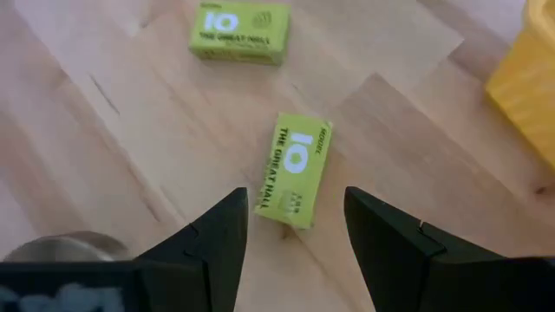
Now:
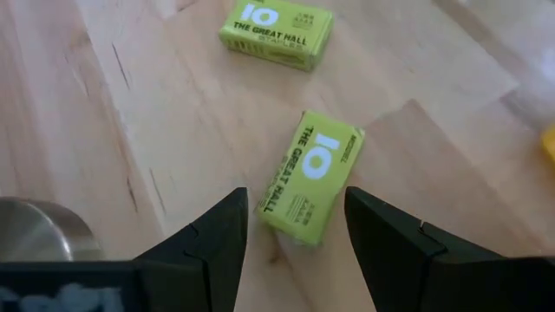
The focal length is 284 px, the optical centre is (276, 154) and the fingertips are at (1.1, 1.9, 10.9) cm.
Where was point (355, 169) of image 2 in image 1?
[335, 148]
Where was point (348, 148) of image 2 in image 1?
[320, 140]
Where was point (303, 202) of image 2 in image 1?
[291, 195]
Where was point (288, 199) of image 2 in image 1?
[278, 195]
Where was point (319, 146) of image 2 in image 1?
[296, 144]
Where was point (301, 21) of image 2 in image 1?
[260, 20]
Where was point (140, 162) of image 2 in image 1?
[150, 180]
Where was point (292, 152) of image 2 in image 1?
[274, 154]
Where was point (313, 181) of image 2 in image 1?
[296, 175]
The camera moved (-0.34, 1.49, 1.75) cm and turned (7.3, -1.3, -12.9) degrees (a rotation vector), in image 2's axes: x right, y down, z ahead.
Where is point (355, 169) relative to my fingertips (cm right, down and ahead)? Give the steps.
Same point in image 1: (335, 148)
Lens distortion: small
Without the rotation = (335, 148) rotated by (-7.3, 1.3, 12.9) degrees = (338, 198)
Parallax in y = 198 - 169 = 29 px
Pixels from centre = 198 - 154 = 44 px
Depth = (focal length × move down - pixels from centre × move ahead) / parallax = (284 × 1.49 - 44 × 1.75) / 29 = (423.16 - 77) / 29 = 346.16 / 29 = 11.9 cm
Right of the camera = (x - centre x) × depth / focal length = (355 - 276) × 11.9 / 284 = 3.3 cm
Down from the camera = (y - centre y) × depth / focal length = (169 - 154) × 11.9 / 284 = 0.6 cm
Offset = (right, down, depth) - fingertips = (3.3, 0.6, 11.9) - (1.1, 1.9, 10.9) = (2.2, -1.3, 1.0) cm
Would closing now pinch that exact spot? maybe
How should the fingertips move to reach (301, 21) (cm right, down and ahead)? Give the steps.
Same point in image 1: (260, 20)
Lens distortion: small
Without the rotation = (260, 20) rotated by (-7.3, 1.3, 12.9) degrees = (292, 62)
Parallax in y = 62 - 21 = 41 px
Pixels from centre = 62 - 154 = -92 px
Depth = (focal length × move down - pixels from centre × move ahead) / parallax = (284 × 1.49 - (-92) × 1.75) / 41 = (423.16 - (-161)) / 41 = 584.16 / 41 = 14.2 cm
Right of the camera = (x - centre x) × depth / focal length = (301 - 276) × 14.2 / 284 = 1.2 cm
Down from the camera = (y - centre y) × depth / focal length = (21 - 154) × 14.2 / 284 = -6.6 cm
Offset = (right, down, depth) - fingertips = (1.2, -6.6, 14.2) - (1.1, 1.9, 10.9) = (0.1, -8.5, 3.3) cm
Would closing now pinch that exact spot? no
